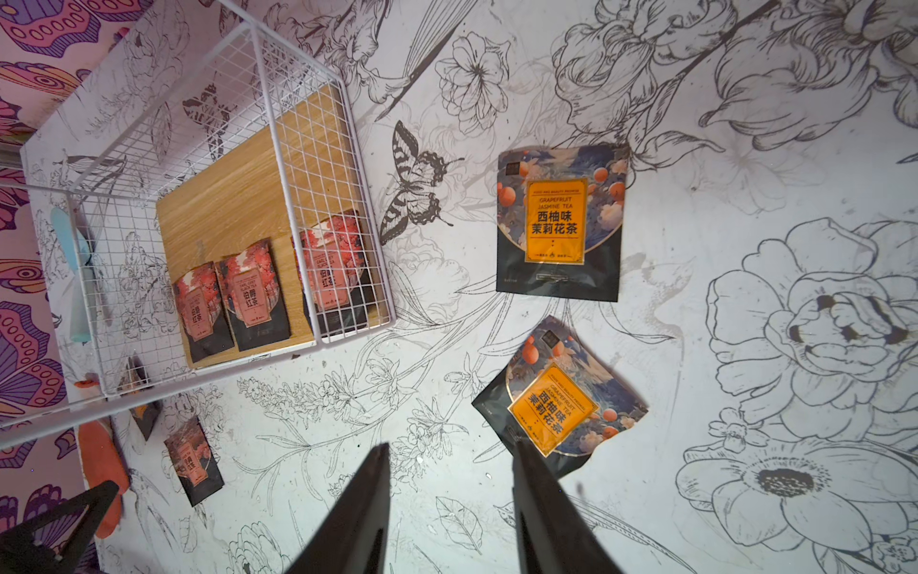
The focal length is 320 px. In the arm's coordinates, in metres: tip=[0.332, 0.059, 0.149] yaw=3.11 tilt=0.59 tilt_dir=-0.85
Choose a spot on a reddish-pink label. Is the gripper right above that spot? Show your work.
Reddish-pink label: pixel (250, 297)
Going straight down, the gripper lands at: (536, 352)
Offset right in the picture ≈ -0.273 m
Offset up in the picture ≈ 0.024 m
Picture right, in the arm's axes = (cos(yaw), sin(yaw)) = (cos(3.11), sin(3.11)) = (-1.000, 0.032)
Picture up, in the arm's axes = (-sin(yaw), cos(yaw)) = (-0.032, -1.000)
Move = offset right × picture right + offset up × picture up = -0.273 × (-1.000, 0.032) + 0.024 × (-0.032, -1.000) = (0.272, -0.033) m
Goal = tip + move = (0.332, 0.059) + (0.272, -0.033) = (0.604, 0.026) m
Length of the move = √(0.272² + (-0.033)²) = 0.274 m
Lined up (within 0.02 m)? 0.274 ≥ 0.02, so no
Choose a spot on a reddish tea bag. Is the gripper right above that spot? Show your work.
Reddish tea bag: pixel (199, 302)
Going straight down, the gripper lands at: (536, 352)
Offset right in the picture ≈ -0.358 m
Offset up in the picture ≈ 0.016 m
Picture right, in the arm's axes = (cos(yaw), sin(yaw)) = (cos(3.11), sin(3.11)) = (-1.000, 0.032)
Picture up, in the arm's axes = (-sin(yaw), cos(yaw)) = (-0.032, -1.000)
Move = offset right × picture right + offset up × picture up = -0.358 × (-1.000, 0.032) + 0.016 × (-0.032, -1.000) = (0.357, -0.027) m
Goal = tip + move = (0.332, 0.059) + (0.357, -0.027) = (0.689, 0.032) m
Length of the move = √(0.357² + (-0.027)²) = 0.358 m
Lined up (within 0.02 m)? 0.358 ≥ 0.02, so no
